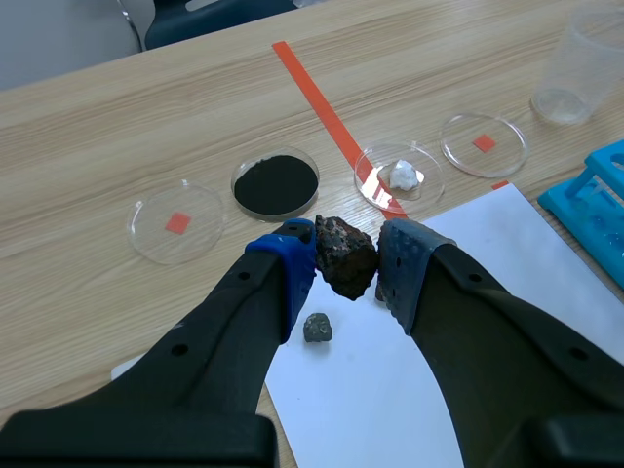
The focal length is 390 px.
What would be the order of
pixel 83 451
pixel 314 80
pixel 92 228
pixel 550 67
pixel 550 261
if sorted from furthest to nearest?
pixel 314 80, pixel 550 67, pixel 92 228, pixel 550 261, pixel 83 451

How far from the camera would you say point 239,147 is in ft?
1.369

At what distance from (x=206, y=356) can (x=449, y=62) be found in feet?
1.692

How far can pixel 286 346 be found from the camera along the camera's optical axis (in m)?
0.306

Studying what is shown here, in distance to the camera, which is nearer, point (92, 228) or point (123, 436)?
point (123, 436)

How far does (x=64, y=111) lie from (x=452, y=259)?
1.666 ft

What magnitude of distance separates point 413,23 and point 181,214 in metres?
0.412

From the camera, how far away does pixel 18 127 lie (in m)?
0.441

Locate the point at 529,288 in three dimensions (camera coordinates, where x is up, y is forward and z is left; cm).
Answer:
(-4.1, 32.9, -18.5)

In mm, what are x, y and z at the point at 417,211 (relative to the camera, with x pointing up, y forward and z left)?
(29, 371, -99)

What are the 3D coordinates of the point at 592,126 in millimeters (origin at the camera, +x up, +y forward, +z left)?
(128, 424, -309)

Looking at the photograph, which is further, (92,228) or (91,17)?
(91,17)

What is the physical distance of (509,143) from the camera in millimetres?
413

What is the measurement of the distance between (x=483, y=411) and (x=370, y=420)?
206 millimetres

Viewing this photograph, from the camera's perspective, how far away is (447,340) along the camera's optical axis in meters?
0.107

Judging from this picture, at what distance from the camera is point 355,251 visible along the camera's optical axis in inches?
5.68

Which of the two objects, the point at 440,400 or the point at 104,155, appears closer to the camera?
the point at 440,400

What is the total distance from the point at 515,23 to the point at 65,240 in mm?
614

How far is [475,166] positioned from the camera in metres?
0.398

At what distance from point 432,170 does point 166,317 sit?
292 mm

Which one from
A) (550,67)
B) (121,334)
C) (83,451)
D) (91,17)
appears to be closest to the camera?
(83,451)

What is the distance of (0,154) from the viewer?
41.9cm

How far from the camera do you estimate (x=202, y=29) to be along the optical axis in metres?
1.019
